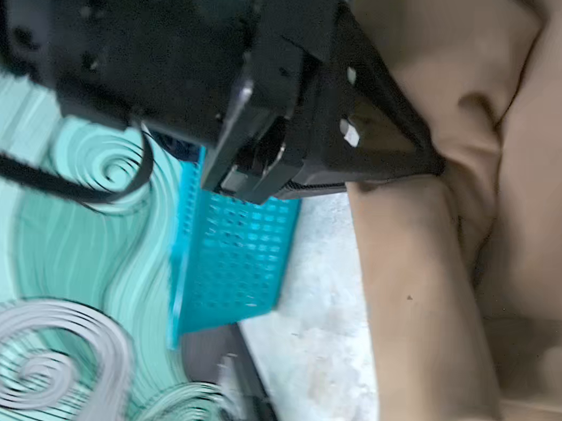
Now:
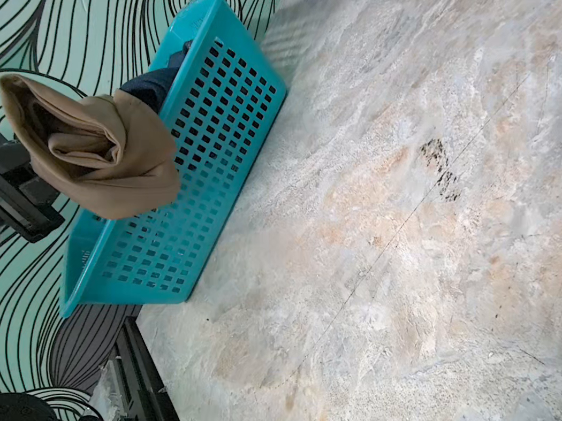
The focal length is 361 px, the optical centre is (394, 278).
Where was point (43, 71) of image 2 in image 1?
hidden
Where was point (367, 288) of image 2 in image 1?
hidden
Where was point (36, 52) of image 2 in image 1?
hidden
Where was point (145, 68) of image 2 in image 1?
hidden
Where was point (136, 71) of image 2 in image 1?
hidden
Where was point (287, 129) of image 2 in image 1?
hidden
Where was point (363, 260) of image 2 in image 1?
hidden
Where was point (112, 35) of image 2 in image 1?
hidden
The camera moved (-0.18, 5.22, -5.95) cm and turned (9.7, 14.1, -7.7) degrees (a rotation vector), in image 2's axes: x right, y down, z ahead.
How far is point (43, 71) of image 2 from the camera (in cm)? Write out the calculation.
Match in image 1: hidden, so can't triangulate
Depth: about 46.5 cm
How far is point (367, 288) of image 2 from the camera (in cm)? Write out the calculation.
Match in image 1: hidden, so can't triangulate
Depth: about 24.2 cm
